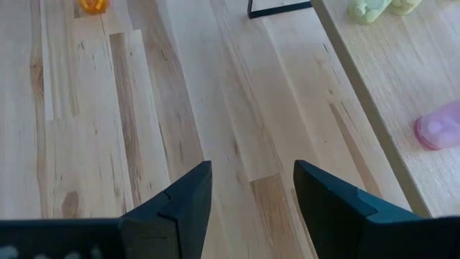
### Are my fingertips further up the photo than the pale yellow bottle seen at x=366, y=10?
No.

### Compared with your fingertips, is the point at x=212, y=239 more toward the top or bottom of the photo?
The point at x=212, y=239 is closer to the bottom edge than the fingertips.

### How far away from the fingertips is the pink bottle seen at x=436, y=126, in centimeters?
Estimated at 11.1 cm.

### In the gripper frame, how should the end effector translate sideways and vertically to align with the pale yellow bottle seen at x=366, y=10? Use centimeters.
Shift 8.9 cm right and 7.9 cm up.

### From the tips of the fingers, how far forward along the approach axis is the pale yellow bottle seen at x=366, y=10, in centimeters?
Roughly 10.0 cm ahead of the tips.

